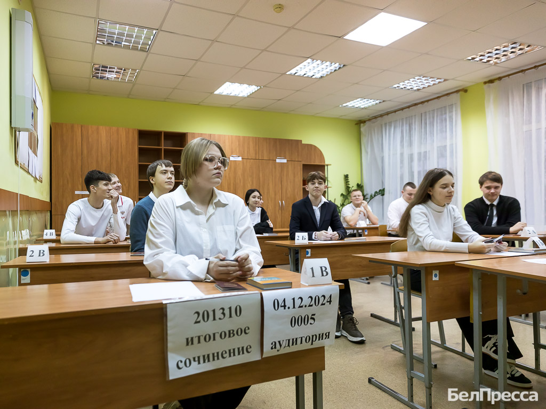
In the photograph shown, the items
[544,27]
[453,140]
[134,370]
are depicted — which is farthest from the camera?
[453,140]

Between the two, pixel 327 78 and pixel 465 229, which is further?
pixel 327 78

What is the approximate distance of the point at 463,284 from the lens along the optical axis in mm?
2227

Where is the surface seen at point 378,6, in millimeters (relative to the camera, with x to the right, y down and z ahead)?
(1099, -2063, 3928)

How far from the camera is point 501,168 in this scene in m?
6.09

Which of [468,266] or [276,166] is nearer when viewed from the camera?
[468,266]

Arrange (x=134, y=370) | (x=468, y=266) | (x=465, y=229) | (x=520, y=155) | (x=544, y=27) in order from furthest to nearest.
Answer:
(x=520, y=155) > (x=544, y=27) > (x=465, y=229) > (x=468, y=266) > (x=134, y=370)

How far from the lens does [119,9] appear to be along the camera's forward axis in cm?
395

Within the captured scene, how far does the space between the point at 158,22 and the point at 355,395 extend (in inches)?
162

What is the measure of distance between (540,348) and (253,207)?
397 cm

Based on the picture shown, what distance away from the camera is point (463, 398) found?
215 cm

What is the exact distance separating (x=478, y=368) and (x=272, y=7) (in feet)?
11.9

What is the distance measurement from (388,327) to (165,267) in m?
2.62

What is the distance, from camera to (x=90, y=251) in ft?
11.0

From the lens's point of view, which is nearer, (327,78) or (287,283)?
(287,283)

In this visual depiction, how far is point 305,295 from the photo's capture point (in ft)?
4.58

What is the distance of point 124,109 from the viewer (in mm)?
6949

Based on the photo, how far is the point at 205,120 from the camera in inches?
298

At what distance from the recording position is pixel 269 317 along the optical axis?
1327 mm

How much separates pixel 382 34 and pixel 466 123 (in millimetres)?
3058

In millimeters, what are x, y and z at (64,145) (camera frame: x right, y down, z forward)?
(-3360, -959, 6102)

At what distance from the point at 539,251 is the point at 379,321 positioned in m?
1.65

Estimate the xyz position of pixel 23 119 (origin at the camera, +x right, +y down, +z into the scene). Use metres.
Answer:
(-1.92, -0.65, 2.90)
